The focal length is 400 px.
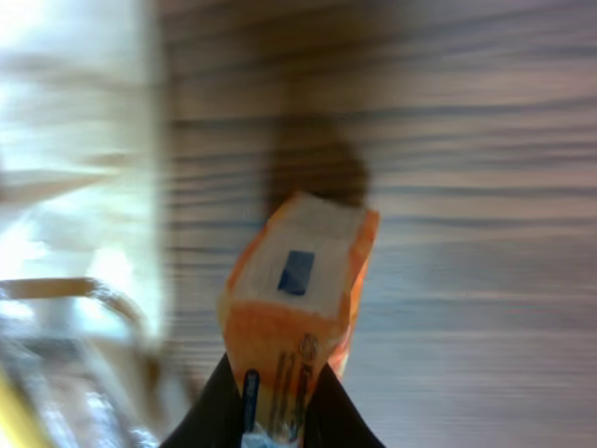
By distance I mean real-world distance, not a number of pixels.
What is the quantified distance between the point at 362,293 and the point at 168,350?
7.5cm

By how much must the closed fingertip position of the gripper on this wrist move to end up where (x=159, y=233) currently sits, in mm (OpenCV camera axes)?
(-38, -32, 28)

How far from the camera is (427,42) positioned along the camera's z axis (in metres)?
0.097

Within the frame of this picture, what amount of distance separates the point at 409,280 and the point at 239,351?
0.072 meters

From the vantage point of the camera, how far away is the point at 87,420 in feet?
0.423

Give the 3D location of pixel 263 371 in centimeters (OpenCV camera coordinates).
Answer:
(-0.6, 2.6, 7.2)

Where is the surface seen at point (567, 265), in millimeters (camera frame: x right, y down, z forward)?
(79, 12, 122)

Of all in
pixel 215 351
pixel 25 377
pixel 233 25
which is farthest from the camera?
pixel 215 351

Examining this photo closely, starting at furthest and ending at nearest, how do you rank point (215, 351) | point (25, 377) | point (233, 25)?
point (215, 351)
point (25, 377)
point (233, 25)

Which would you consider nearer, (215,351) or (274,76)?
(274,76)

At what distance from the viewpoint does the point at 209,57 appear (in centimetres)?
10.1

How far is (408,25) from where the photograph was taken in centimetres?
9.5

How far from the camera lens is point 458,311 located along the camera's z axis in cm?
13.2

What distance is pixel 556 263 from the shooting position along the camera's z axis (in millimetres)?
122

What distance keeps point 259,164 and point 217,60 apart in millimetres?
29

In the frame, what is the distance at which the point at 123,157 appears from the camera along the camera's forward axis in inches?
3.95

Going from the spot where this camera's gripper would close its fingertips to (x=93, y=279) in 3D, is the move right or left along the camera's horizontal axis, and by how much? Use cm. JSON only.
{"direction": "left", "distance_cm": 5.4}

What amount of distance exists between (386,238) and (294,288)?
0.167 feet

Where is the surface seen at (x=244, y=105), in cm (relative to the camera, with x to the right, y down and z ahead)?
(-1.4, -3.1, 10.6)

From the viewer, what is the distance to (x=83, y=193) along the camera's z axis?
0.327 ft

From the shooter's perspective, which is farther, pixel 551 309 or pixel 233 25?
pixel 551 309

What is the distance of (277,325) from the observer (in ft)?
0.241

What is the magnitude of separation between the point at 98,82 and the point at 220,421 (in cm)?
8.4

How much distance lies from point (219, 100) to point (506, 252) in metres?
0.093

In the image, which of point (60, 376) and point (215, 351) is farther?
point (215, 351)

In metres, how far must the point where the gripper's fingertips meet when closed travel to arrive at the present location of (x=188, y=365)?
0.071

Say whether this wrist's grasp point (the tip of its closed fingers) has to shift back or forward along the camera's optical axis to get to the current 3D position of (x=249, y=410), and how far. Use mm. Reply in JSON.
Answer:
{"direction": "back", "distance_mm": 24}
